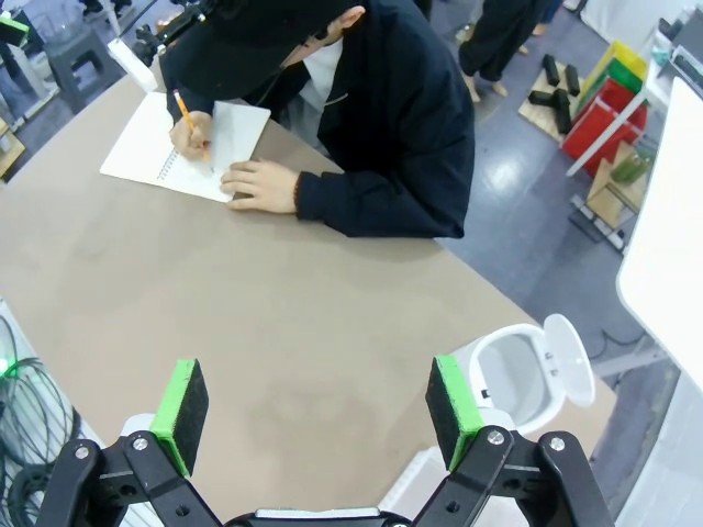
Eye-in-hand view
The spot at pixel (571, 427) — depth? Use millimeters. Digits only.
568

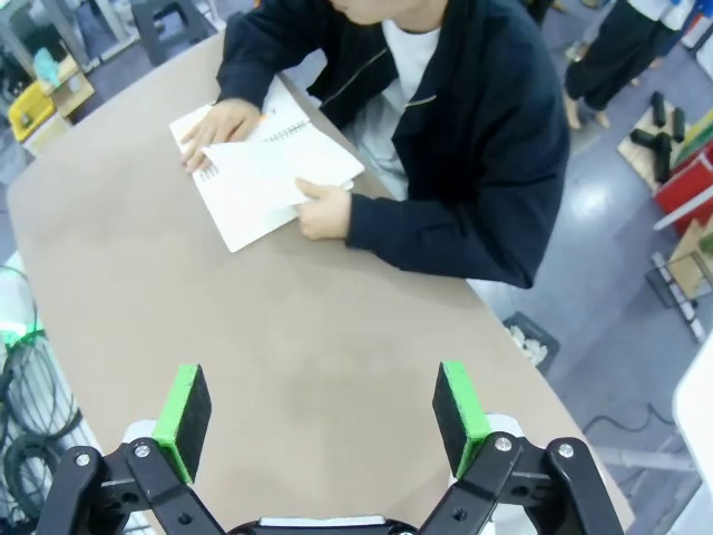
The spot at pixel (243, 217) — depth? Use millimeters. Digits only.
588

